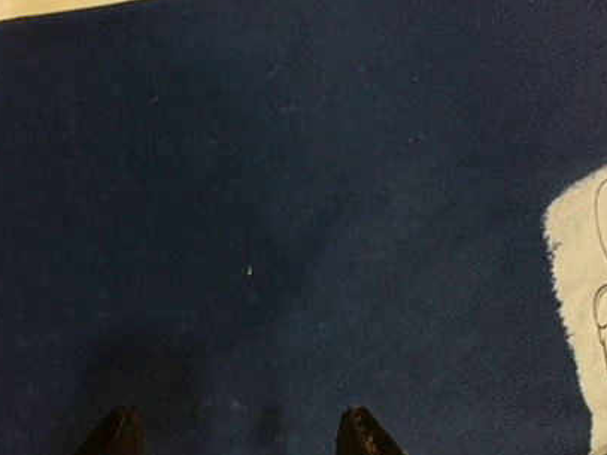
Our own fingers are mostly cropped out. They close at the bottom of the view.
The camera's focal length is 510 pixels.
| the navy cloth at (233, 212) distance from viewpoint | 17 centimeters |
